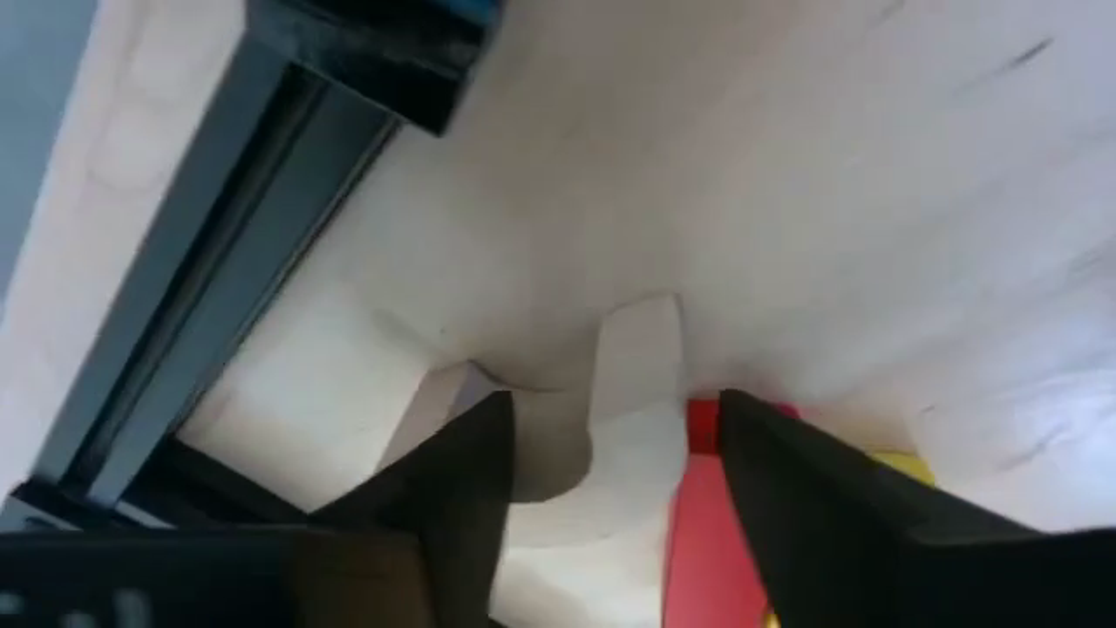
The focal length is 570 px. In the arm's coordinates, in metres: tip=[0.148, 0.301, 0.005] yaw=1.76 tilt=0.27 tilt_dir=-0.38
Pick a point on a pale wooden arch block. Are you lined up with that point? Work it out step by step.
Pale wooden arch block: at (621, 428)
Going straight down, the gripper lands at: (615, 418)
Gap right in the image ≈ 0.002 m
Gap up in the image ≈ 0.014 m
Image right, in the arm's axes = (cos(yaw), sin(yaw)) = (cos(1.76), sin(1.76)) = (-0.188, 0.982)
Image up, in the arm's axes = (-sin(yaw), cos(yaw)) = (-0.982, -0.188)
Move = gap right × image right + gap up × image up = 0.002 × (-0.188, 0.982) + 0.014 × (-0.982, -0.188) = (-0.014, -0.001) m
Target = tip + move = (0.148, 0.301) + (-0.014, -0.001) = (0.134, 0.300) m
Distance to move = √((-0.014)² + (-0.001)²) = 0.014 m
Lined up (within 0.02 m)? 0.014 < 0.02, so yes
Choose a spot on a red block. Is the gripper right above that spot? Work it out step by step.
Red block: at (708, 522)
Going straight down, the gripper lands at: (615, 418)
Gap right in the image ≈ 0.022 m
Gap up in the image ≈ -0.030 m
Image right, in the arm's axes = (cos(yaw), sin(yaw)) = (cos(1.76), sin(1.76)) = (-0.188, 0.982)
Image up, in the arm's axes = (-sin(yaw), cos(yaw)) = (-0.982, -0.188)
Move = gap right × image right + gap up × image up = 0.022 × (-0.188, 0.982) + (-0.030) × (-0.982, -0.188) = (0.025, 0.027) m
Target = tip + move = (0.148, 0.301) + (0.025, 0.027) = (0.173, 0.328) m
Distance to move = √(0.025² + 0.027²) = 0.037 m
Lined up (within 0.02 m)? 0.037 ≥ 0.02, so no
